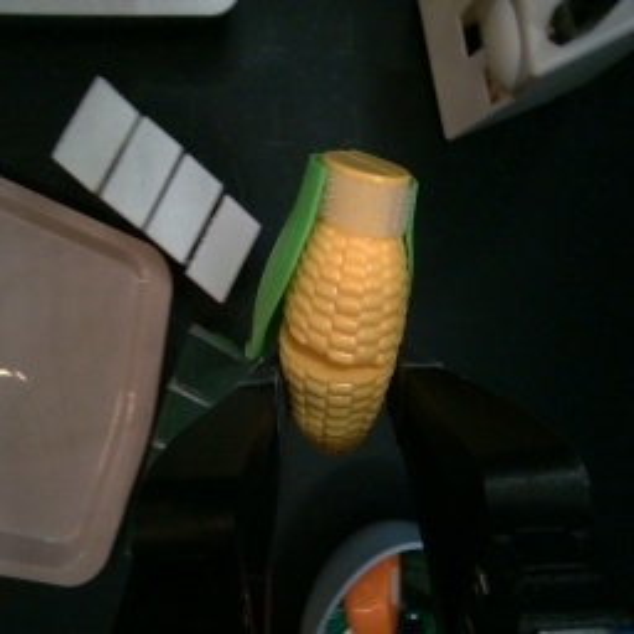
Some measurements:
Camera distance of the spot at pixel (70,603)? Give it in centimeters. About 20.1 cm from the camera.
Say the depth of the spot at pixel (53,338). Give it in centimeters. Looks like 19.5 cm.
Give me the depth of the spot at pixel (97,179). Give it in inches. Approximately 6.5 in.
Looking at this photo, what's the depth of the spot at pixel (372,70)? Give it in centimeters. I'd say 22.0 cm.
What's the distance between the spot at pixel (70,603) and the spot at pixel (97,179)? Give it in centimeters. It comes to 16.4 cm.
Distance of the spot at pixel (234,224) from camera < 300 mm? yes
